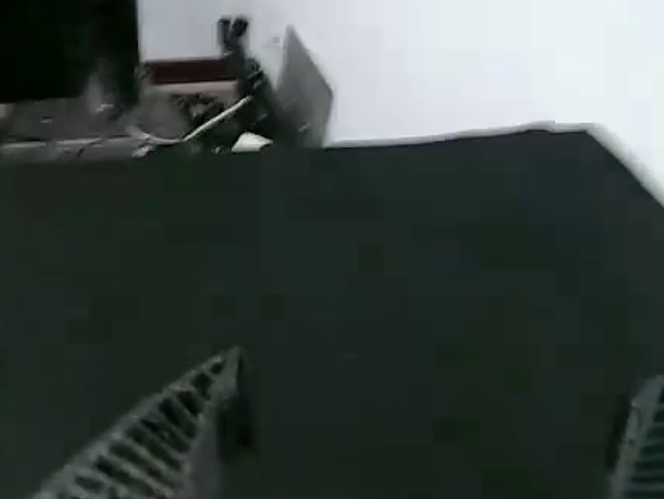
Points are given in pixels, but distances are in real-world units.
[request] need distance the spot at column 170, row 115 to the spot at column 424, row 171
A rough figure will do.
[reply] Approximately 151 centimetres.
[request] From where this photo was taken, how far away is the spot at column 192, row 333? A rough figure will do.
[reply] Its depth is about 42 centimetres.
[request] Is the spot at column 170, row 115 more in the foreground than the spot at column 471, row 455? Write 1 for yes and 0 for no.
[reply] 0
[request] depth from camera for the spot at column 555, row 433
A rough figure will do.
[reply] That's 41 centimetres.
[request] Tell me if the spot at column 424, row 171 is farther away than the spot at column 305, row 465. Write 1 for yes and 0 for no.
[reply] 1
